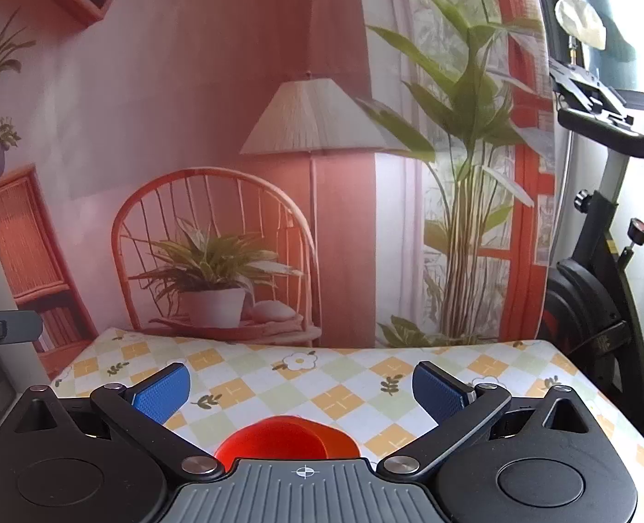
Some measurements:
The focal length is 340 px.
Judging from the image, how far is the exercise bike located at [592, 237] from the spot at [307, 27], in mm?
724
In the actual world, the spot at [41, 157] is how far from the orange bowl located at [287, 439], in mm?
690
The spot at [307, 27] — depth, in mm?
480
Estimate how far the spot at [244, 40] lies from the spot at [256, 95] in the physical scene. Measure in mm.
105
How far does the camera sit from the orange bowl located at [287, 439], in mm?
331
